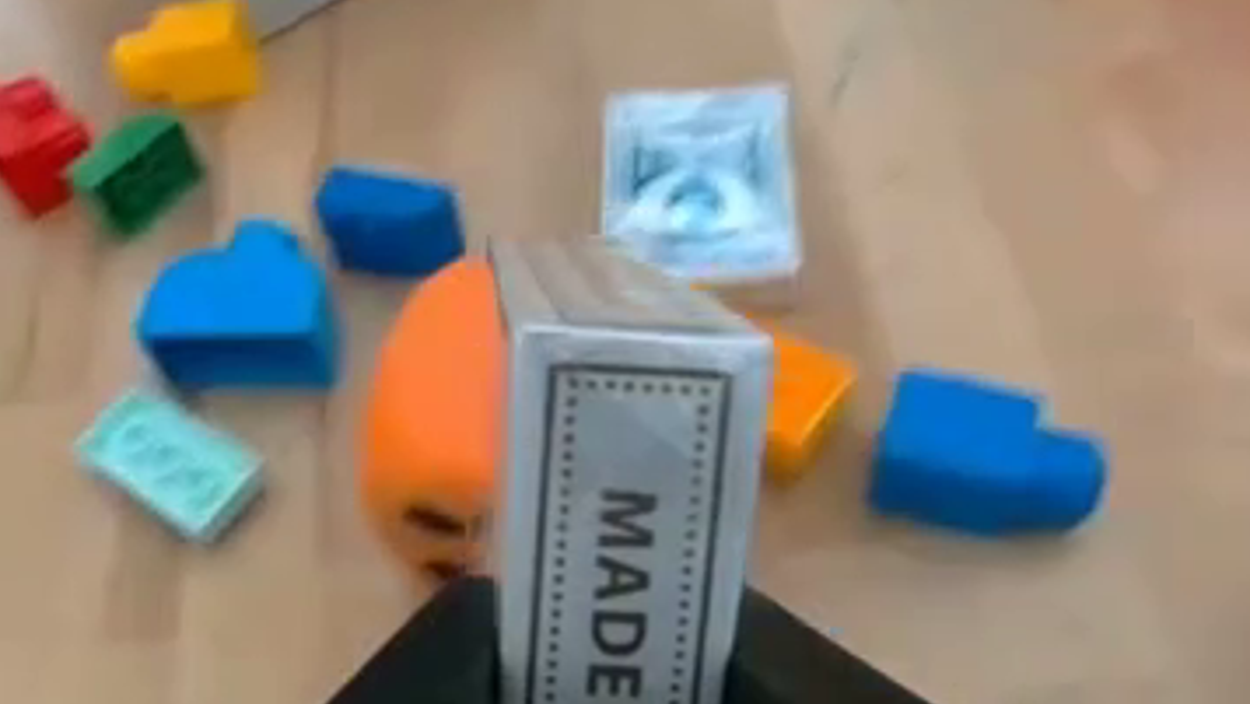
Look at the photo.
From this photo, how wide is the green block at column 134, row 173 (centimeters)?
4.6 cm
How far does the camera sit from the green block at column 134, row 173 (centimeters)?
44.5 cm
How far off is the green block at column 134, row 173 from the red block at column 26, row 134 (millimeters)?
54 mm
